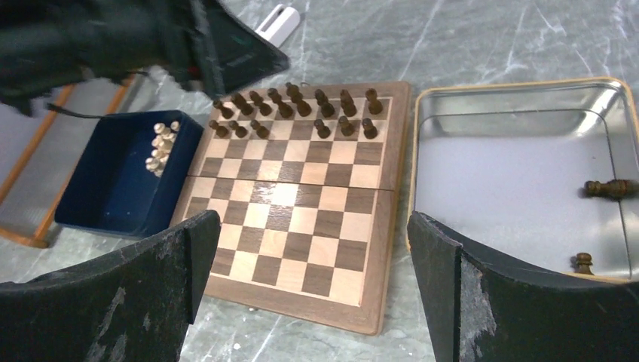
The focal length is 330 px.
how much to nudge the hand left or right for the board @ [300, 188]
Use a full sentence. The arm's lateral step to align the jaws with the board @ [300, 188] is 1in to the left.
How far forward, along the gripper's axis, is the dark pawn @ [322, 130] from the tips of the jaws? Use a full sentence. The approach-axis offset between the TCP and the dark pawn @ [322, 130] is 9in.
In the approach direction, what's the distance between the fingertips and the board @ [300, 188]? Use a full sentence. The forward distance from the fingertips along the gripper's axis to the board @ [300, 188] is 6in.
